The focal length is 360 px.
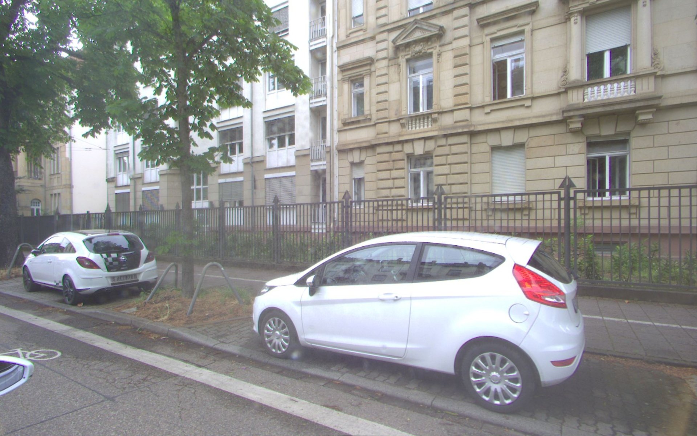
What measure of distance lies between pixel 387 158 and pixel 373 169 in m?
0.92

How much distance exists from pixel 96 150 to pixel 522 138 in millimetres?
37151

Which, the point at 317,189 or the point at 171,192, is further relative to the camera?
the point at 171,192

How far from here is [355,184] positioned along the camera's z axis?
16.8 meters

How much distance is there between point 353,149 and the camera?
1632 cm

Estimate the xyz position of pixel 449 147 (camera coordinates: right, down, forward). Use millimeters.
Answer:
(3890, -2884, 13824)

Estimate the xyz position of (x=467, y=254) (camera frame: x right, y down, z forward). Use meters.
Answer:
(1.12, 0.27, 3.36)

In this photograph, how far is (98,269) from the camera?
738 centimetres

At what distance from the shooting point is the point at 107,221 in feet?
53.6

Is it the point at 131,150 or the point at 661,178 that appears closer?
the point at 661,178

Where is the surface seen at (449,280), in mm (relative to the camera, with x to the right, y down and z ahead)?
(1167, 621, 4118)

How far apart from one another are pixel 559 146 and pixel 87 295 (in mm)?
14221

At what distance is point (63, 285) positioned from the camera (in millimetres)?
7550

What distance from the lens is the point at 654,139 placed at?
424 inches

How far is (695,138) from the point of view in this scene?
10.3m

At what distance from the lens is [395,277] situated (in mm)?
4981

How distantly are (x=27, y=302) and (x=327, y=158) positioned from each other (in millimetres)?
12012

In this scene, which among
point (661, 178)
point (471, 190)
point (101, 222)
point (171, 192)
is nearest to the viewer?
point (661, 178)

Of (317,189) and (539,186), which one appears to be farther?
(317,189)

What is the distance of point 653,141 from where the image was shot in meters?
10.8

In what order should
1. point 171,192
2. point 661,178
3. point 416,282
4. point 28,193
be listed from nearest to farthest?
point 416,282, point 661,178, point 171,192, point 28,193

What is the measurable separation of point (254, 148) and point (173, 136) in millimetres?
13222

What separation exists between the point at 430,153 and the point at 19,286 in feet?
44.7
